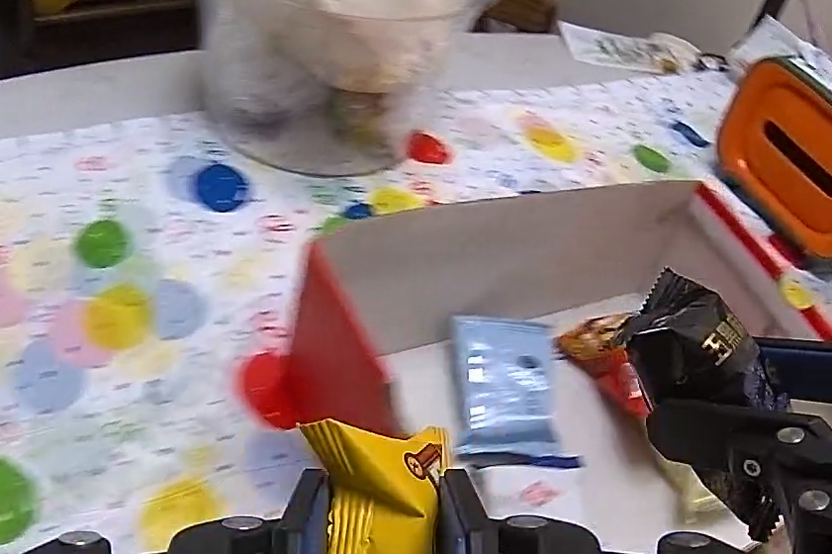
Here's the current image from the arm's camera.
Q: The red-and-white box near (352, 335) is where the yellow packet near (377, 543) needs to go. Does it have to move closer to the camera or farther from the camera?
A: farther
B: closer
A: A: farther
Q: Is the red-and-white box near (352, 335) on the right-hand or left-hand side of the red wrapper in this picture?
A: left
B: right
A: A: left
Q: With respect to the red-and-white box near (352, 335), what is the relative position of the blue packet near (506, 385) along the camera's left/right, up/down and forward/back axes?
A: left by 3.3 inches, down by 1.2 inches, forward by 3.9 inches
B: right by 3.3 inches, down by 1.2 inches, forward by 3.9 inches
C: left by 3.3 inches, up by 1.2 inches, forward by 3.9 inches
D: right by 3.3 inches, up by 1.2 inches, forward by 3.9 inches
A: B: right by 3.3 inches, down by 1.2 inches, forward by 3.9 inches
